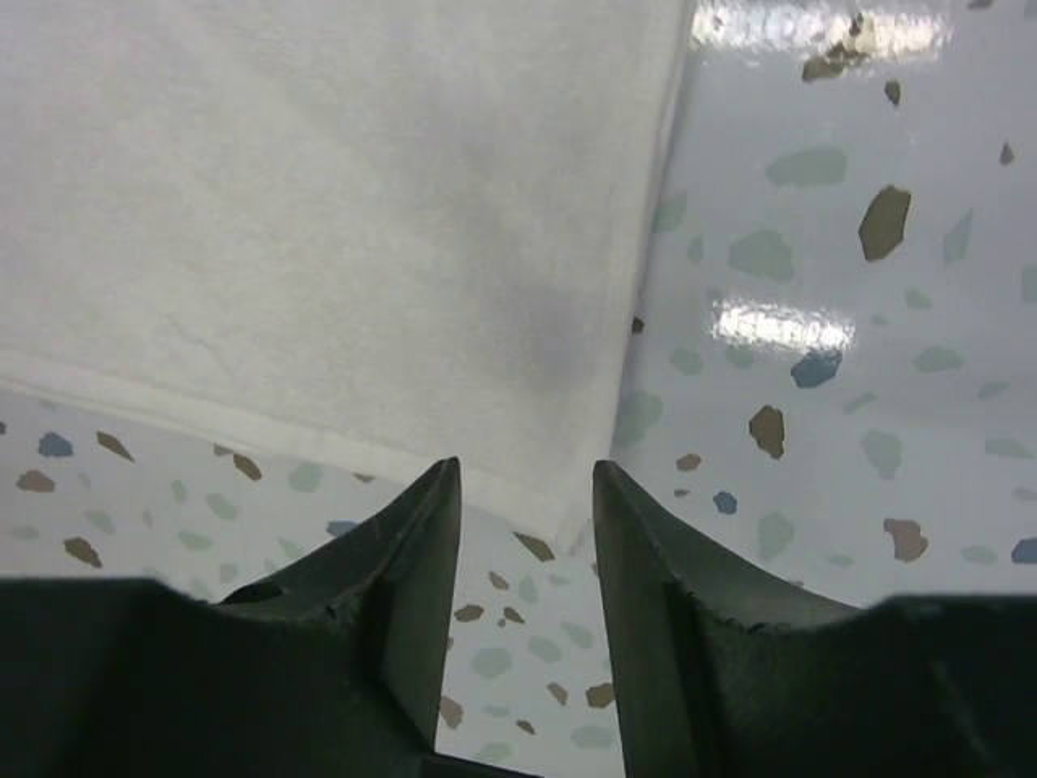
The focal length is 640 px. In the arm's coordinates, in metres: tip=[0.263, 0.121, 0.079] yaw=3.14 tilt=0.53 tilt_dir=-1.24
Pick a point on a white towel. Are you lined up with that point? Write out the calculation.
White towel: at (323, 211)
Where the gripper would land: (567, 374)
Offset right in the image ≈ -0.080 m
Offset up in the image ≈ 0.053 m
Image right, in the arm's axes = (cos(yaw), sin(yaw)) = (cos(3.14), sin(3.14)) = (-1.000, 0.002)
Image up, in the arm's axes = (-sin(yaw), cos(yaw)) = (-0.002, -1.000)
Move = offset right × image right + offset up × image up = -0.080 × (-1.000, 0.002) + 0.053 × (-0.002, -1.000) = (0.080, -0.053) m
Target = tip + move = (0.263, 0.121) + (0.080, -0.053) = (0.343, 0.068) m
Distance to move = √(0.080² + (-0.053)²) = 0.096 m
Lined up (within 0.02 m)? 0.096 ≥ 0.02, so no
